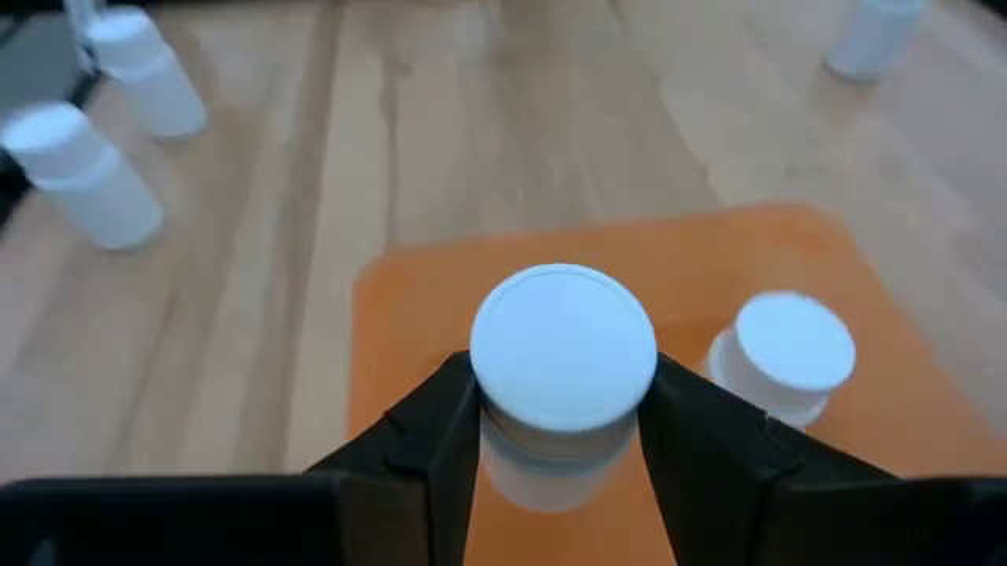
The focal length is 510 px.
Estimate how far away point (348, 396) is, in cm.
23.1
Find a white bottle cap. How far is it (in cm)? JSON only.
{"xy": [51, 139], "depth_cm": 23.8}
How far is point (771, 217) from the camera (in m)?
0.29
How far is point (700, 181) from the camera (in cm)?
30.8
